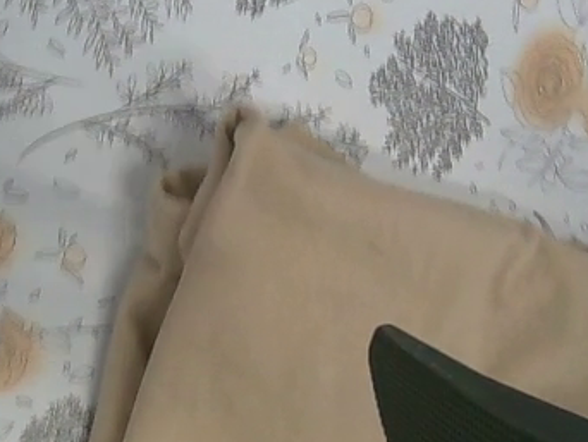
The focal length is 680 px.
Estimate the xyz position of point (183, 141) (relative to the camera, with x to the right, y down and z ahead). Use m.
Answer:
(-0.038, -0.027, 0.232)

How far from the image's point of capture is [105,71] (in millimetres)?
214

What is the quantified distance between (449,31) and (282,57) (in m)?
0.073

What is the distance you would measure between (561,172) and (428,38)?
0.096 meters

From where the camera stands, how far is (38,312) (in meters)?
0.217

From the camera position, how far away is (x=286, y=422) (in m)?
0.231

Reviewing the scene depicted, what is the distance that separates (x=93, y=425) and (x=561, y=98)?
0.777ft

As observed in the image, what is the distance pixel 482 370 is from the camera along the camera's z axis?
29.1 centimetres

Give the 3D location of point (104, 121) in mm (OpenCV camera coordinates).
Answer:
(-62, -33, 216)

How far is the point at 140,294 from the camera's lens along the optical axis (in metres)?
0.218

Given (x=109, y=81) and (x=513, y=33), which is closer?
(x=109, y=81)

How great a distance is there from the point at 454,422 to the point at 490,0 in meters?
0.218

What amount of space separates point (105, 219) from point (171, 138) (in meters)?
0.036

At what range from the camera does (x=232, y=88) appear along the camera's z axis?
237mm

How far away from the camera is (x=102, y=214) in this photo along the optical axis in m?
0.222

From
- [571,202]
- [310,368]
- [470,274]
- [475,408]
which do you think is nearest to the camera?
[475,408]

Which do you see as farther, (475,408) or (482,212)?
(482,212)

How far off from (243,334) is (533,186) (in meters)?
0.165

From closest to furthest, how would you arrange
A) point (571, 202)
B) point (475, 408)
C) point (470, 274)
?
point (475, 408) → point (470, 274) → point (571, 202)

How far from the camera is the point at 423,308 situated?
0.873 ft

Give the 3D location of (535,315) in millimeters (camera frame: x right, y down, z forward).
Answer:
(97, 39, 292)

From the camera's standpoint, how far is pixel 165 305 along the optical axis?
212mm
